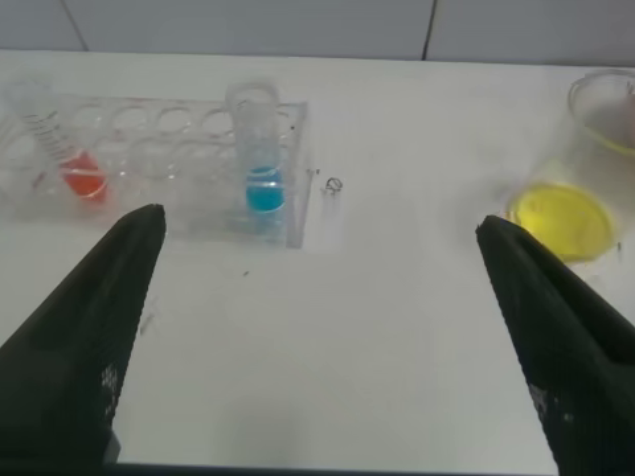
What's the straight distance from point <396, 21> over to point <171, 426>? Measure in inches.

17

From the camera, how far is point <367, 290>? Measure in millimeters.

311

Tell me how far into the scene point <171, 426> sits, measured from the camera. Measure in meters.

0.26

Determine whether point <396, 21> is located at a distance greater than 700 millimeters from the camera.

no

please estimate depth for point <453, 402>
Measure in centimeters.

26

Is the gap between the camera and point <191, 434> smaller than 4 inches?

no

